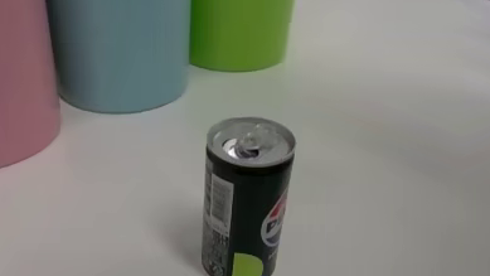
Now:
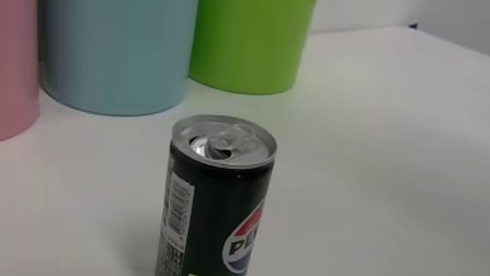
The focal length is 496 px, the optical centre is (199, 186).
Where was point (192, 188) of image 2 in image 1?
[231, 185]
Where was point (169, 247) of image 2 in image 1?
[215, 233]
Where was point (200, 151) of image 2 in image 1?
[232, 153]
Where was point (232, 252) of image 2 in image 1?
[268, 231]
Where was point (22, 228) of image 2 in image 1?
[78, 232]
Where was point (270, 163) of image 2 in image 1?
[291, 156]
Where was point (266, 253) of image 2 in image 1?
[290, 222]
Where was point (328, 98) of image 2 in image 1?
[319, 64]
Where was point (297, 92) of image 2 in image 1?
[291, 62]
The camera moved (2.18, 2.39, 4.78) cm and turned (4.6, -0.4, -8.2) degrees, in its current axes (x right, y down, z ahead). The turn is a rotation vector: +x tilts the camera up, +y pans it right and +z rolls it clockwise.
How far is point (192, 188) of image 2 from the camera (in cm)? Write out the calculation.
Match in image 1: (231, 185)
Lens distortion: small
Without the rotation = (231, 185) rotated by (-4.6, 0.4, 8.2) degrees = (232, 230)
Parallax in y = 230 − 188 = 42 px
Pixels from centre = 230 − 186 = 44 px
Depth = (focal length × move down − pixels from centre × move ahead) ÷ parallax = (496 × 2.39 − 44 × 4.78) ÷ 42 = (1185.44 − 210.32) ÷ 42 = 975.12 ÷ 42 = 23.2 cm
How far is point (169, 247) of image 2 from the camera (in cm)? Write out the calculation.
Match in image 1: (215, 233)
Lens distortion: small
Without the rotation = (215, 233) rotated by (-4.6, 0.4, 8.2) degrees = (209, 276)
Parallax in x = 209 − 169 = 40 px
Pixels from centre = 209 − 199 = 10 px
Depth = (focal length × move right − pixels from centre × move ahead) ÷ parallax = (496 × 2.18 − 10 × 4.78) ÷ 40 = (1081.28 − 47.8) ÷ 40 = 1033.48 ÷ 40 = 25.8 cm
